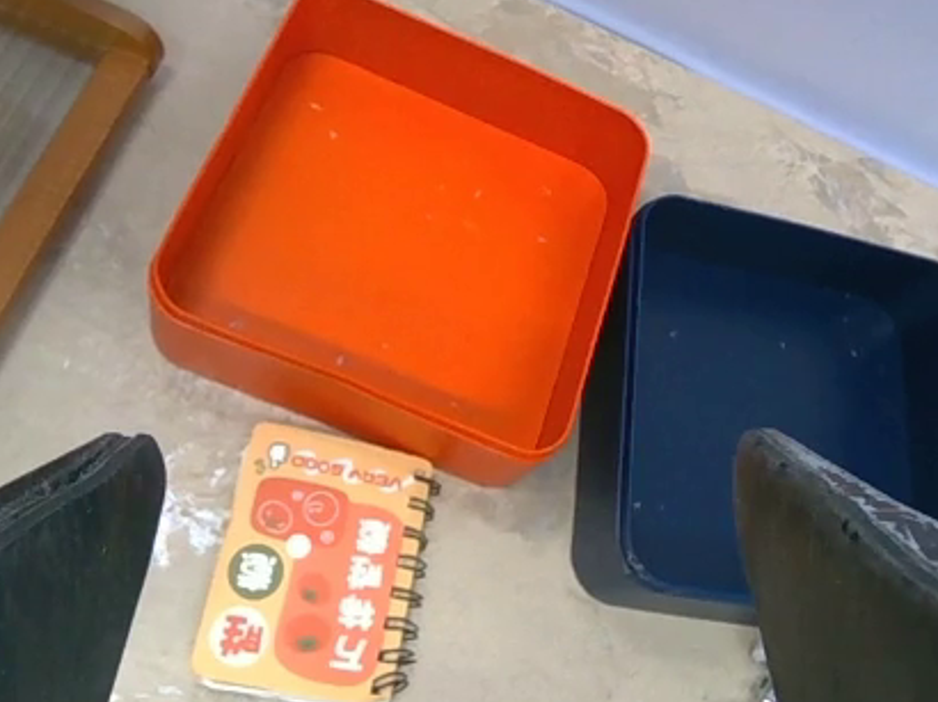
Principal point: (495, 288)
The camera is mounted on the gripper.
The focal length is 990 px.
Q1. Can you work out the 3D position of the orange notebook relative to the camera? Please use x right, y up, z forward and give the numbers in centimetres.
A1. -7.5, -13.8, 39.3

